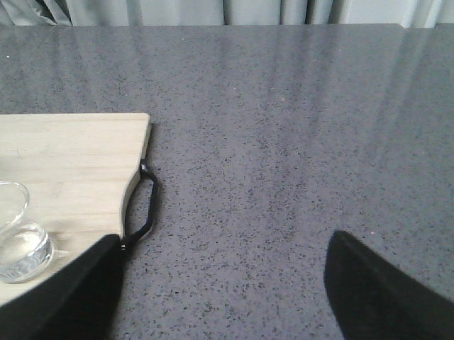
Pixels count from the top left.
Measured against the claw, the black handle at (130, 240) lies left.
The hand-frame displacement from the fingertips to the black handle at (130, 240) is 82 mm to the left, 93 mm down and 153 mm forward.
